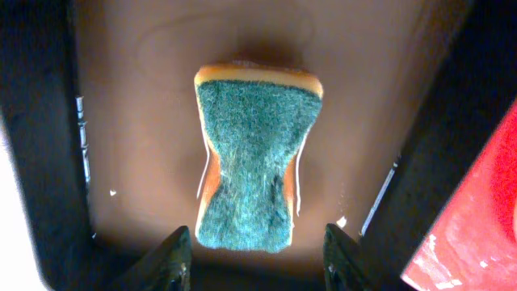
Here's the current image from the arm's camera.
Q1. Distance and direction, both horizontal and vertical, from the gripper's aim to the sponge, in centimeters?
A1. right: 0.1 cm and up: 4.2 cm

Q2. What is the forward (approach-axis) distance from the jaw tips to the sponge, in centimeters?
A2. 3.1 cm

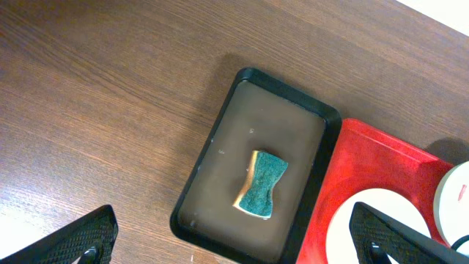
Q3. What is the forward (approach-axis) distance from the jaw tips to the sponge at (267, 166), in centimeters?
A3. 23.4 cm

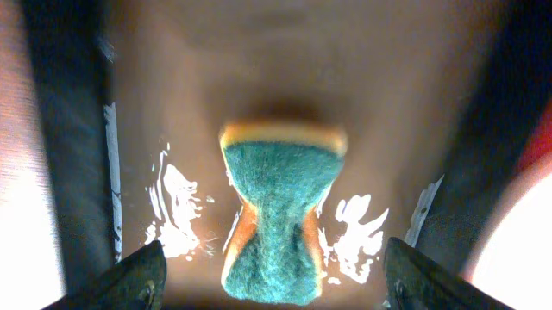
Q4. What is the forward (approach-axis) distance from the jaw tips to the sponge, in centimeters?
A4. 3.4 cm

